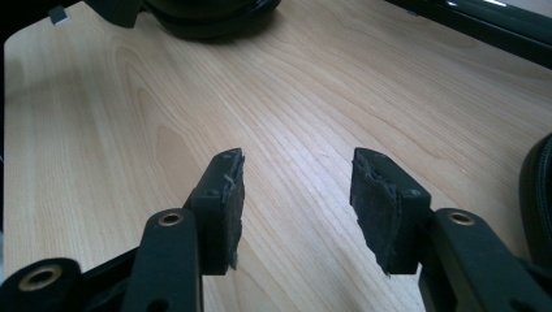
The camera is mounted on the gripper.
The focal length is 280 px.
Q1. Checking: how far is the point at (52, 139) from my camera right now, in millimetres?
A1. 240 millimetres, roughly.

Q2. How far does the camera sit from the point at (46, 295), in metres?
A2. Maybe 0.050 metres.

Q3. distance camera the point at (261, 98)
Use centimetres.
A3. I'd estimate 21.8 centimetres.

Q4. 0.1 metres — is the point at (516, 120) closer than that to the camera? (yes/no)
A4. No.

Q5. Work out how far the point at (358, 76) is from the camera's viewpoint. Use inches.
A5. About 8.3 inches from the camera.

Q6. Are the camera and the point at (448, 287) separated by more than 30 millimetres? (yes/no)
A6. Yes.

